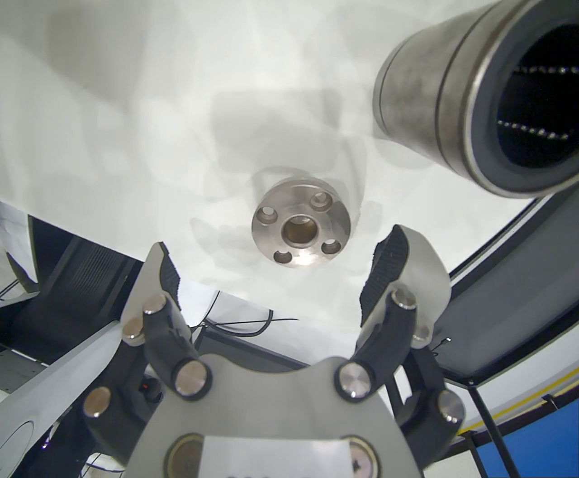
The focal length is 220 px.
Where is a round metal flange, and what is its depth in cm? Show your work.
Position in the image: (300, 235)
Opposite edges: (251, 226), (350, 219)
Span in pixels = sqrt((350 - 251)^2 + (226 - 219)^2) = 99 px
Real span: about 5.2 cm
Depth = focal length * real span / span in pixels = 220 * 5.2 / 99 = 11.6 cm
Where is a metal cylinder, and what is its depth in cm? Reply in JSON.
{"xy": [452, 104], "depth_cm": 4.8}
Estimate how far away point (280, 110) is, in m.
0.109
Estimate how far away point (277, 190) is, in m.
0.110
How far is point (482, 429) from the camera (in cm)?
172.6
